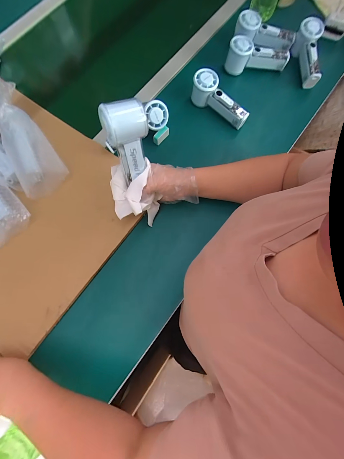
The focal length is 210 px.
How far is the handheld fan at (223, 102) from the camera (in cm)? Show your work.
Edge pixels: (193, 75), (238, 129)
Actual span: about 17.0 cm
Span in pixels = sqrt((238 - 193)^2 + (129 - 75)^2) = 70 px
Depth = focal length * actual span / span in pixels = 210 * 17.0 / 70 = 51.0 cm
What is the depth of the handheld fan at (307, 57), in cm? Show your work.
Edge pixels: (308, 17), (304, 89)
Actual span: about 18.6 cm
Span in pixels = sqrt((308 - 304)^2 + (89 - 17)^2) = 72 px
Depth = focal length * actual span / span in pixels = 210 * 18.6 / 72 = 54.3 cm
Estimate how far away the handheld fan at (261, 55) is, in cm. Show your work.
Edge pixels: (226, 57), (289, 56)
Actual span: about 16.2 cm
Span in pixels = sqrt((289 - 226)^2 + (57 - 56)^2) = 63 px
Depth = focal length * actual span / span in pixels = 210 * 16.2 / 63 = 54.0 cm
